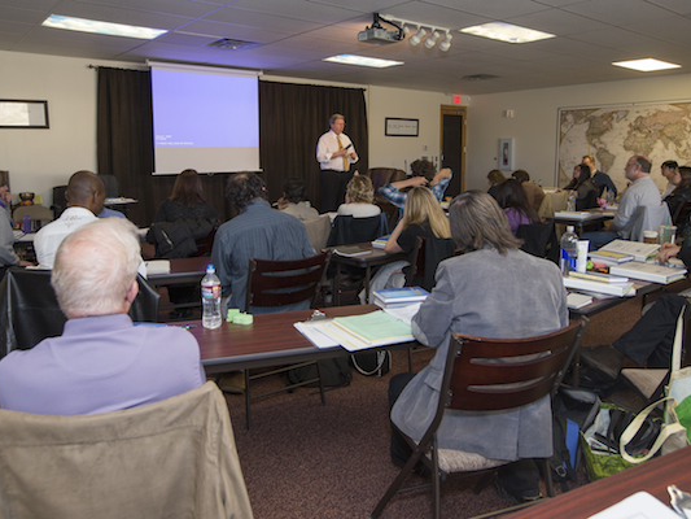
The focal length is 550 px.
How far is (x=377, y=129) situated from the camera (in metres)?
10.3

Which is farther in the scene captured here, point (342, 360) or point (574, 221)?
point (574, 221)

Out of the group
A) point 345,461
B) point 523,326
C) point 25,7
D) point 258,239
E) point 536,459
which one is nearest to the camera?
point 523,326

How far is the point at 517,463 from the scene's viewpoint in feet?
6.74

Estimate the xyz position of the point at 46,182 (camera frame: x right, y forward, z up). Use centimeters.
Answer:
(-377, 678, 97)

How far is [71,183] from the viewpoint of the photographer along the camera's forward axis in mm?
2876

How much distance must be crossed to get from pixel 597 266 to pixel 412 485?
1558 millimetres

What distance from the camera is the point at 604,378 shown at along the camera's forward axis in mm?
2695

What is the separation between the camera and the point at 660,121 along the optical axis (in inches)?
361

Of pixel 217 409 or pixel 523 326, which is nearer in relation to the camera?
pixel 217 409

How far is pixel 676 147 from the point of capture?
29.7 feet

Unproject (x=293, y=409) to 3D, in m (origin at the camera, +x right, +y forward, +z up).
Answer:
(-0.28, 2.97, -0.82)

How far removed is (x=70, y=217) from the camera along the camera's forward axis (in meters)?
2.65

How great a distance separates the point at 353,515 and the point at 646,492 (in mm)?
1399

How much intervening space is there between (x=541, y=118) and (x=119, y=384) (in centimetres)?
1102

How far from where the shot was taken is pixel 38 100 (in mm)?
6614

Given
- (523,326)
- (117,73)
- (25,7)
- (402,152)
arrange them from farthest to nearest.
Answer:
(402,152) > (117,73) > (25,7) > (523,326)

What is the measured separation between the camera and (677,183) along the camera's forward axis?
274 inches

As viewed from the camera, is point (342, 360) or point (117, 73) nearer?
point (342, 360)

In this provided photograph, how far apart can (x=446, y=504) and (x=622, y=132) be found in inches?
364

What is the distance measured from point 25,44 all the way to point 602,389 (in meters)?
6.59

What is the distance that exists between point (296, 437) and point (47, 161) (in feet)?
19.0

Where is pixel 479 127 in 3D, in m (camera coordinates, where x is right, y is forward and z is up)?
(2.90, 11.96, 2.87)
